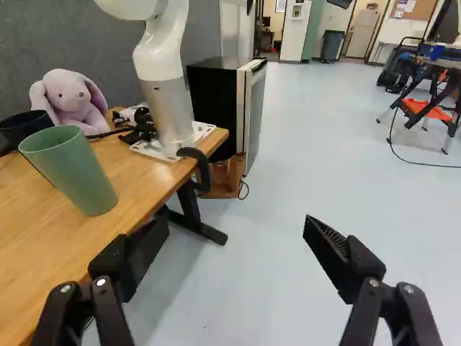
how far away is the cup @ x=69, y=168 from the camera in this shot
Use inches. 11.1 in.
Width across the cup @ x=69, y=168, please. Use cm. 8.8 cm.
